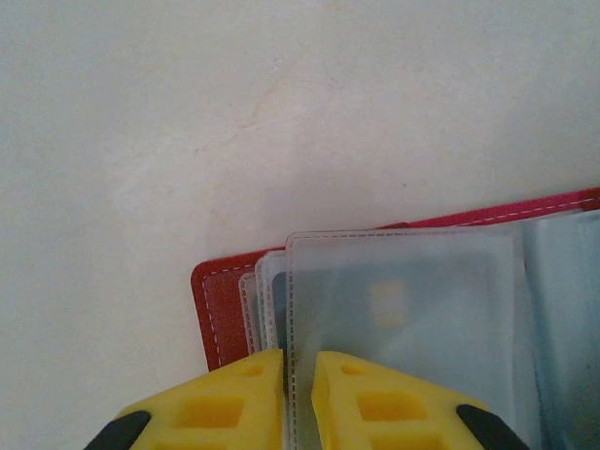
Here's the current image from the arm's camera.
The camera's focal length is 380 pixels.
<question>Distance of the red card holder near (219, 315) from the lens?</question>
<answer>3.9 in</answer>
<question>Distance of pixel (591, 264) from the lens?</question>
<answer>3.7 in</answer>
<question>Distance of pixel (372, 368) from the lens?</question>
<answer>3.1 in</answer>
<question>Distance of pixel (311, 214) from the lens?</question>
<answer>3.9 in</answer>
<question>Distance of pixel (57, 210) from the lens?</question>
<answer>4.0 in</answer>
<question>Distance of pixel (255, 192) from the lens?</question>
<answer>3.9 in</answer>
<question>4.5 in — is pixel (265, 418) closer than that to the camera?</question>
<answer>Yes</answer>
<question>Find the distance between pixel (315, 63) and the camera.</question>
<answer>3.9 in</answer>
